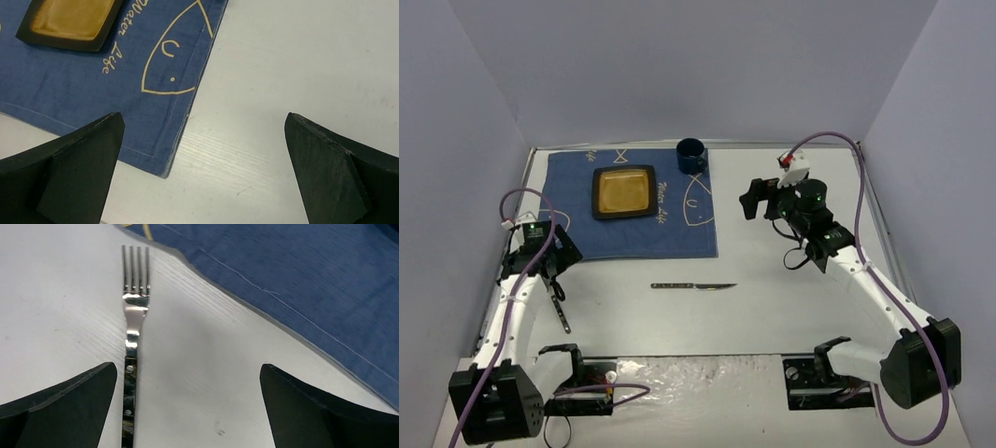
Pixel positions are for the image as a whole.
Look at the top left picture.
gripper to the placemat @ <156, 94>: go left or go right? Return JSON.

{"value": "left"}

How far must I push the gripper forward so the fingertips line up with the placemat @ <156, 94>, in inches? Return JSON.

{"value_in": 7}

